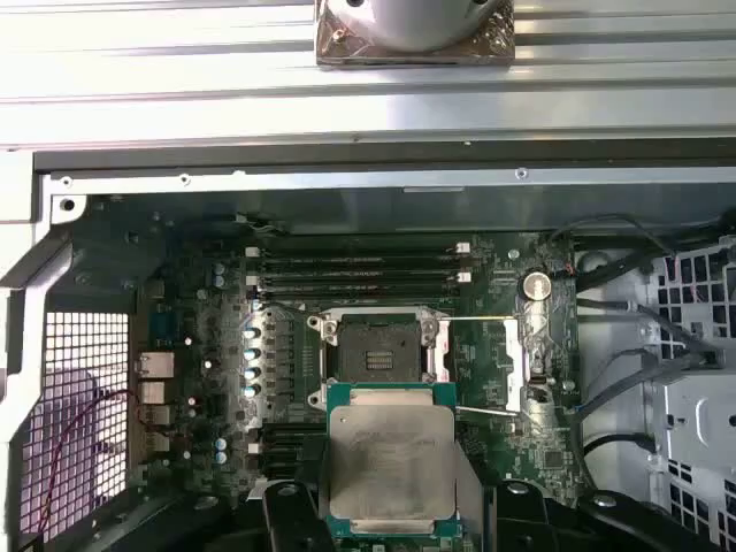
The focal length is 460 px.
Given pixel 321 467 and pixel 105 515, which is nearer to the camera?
pixel 321 467

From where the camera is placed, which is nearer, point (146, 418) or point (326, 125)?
point (146, 418)

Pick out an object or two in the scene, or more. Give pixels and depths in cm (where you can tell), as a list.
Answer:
- square silvery-topped cpu (391, 460): 15.7 cm
- thin metal cpu cover (514, 368)

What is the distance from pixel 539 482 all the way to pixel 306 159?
276 mm

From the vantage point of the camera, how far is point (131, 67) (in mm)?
375

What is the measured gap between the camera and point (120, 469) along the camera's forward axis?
0.929 feet

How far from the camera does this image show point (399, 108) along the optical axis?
1.202ft

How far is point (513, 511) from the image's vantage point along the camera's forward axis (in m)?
0.10

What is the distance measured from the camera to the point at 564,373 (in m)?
0.33

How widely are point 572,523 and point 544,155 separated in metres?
0.14

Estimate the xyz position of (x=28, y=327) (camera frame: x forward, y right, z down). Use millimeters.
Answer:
(200, -149, 20)

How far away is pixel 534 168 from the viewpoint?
0.18 meters

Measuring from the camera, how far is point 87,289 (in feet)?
0.80

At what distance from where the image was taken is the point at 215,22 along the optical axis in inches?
14.85

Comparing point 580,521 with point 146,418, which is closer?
point 580,521

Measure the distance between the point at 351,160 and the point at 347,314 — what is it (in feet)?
0.53

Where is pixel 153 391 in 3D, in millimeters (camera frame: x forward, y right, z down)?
(300, -140, 73)

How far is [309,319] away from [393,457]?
0.18 metres
